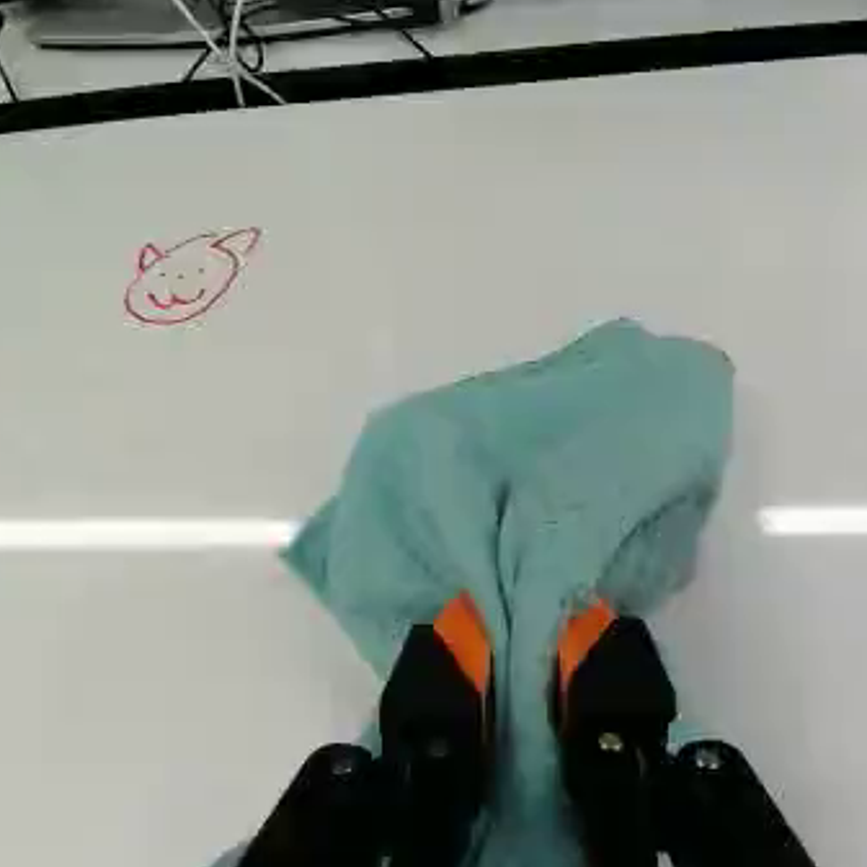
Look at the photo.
Input: If the camera's axes are x forward, y left, z up, what are the coordinates of the small red doodle relative to the camera, in cm?
Output: (33.8, 18.8, 11.8)
